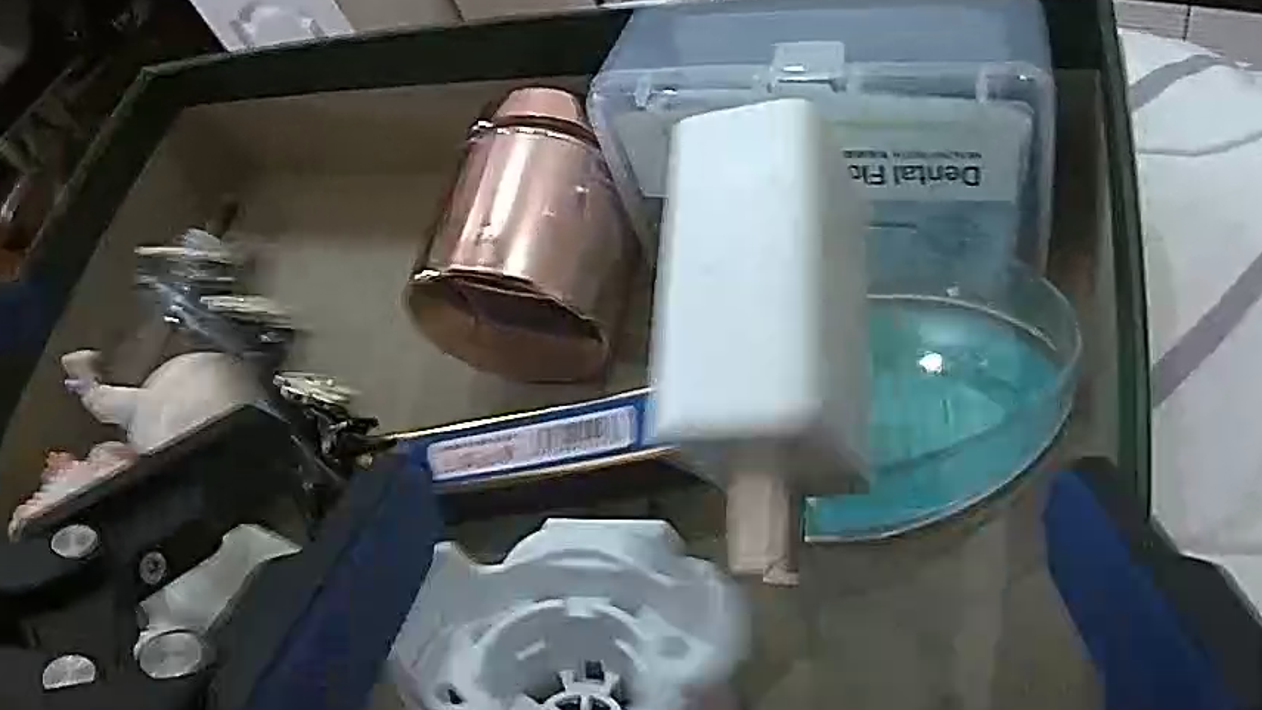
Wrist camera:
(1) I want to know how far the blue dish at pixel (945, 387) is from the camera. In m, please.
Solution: The depth is 0.176 m.
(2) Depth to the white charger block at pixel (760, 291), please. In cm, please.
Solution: 12.2 cm, roughly.
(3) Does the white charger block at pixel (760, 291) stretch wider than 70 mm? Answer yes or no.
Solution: no
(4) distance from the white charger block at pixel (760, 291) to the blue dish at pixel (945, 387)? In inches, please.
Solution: roughly 2.8 in
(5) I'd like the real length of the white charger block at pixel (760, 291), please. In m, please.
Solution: Around 0.070 m, longest side.
